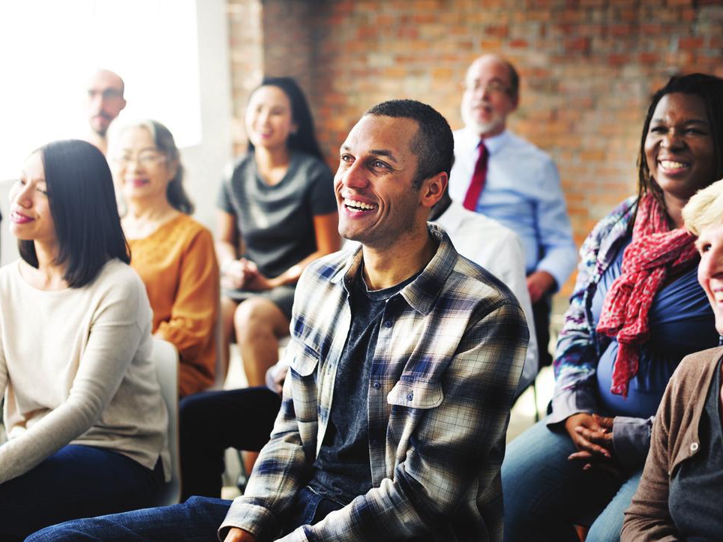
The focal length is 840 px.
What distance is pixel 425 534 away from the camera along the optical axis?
1491 millimetres

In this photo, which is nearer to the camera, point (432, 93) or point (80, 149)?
point (80, 149)

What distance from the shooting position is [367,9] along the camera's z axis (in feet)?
18.2

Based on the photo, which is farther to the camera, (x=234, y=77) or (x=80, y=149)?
(x=234, y=77)

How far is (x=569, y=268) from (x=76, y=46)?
2544mm

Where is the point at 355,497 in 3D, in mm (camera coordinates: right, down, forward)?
(-12, 421, 1567)

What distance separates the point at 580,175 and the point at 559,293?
30.7 inches

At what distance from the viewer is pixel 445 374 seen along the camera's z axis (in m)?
1.50

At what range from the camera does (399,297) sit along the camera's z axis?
1578mm

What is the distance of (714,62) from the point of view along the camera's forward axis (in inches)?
199

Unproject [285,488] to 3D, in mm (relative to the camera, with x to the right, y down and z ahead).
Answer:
(-149, 425, 1647)

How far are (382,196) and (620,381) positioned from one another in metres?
0.75

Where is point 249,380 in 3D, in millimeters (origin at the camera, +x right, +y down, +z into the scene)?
(-423, 414, 3186)

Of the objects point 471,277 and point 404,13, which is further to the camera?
point 404,13

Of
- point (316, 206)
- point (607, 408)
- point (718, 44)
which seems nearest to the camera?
point (607, 408)

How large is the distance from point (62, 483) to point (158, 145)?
1365 millimetres

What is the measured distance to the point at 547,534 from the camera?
1.90 meters

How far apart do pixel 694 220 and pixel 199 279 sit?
5.43 feet

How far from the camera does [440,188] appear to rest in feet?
5.43

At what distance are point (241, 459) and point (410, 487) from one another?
1.50m

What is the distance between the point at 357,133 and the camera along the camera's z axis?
1.63 m

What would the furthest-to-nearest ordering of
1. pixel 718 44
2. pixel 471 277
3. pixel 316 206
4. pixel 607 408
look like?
pixel 718 44, pixel 316 206, pixel 607 408, pixel 471 277

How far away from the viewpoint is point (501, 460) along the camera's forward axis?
5.10ft
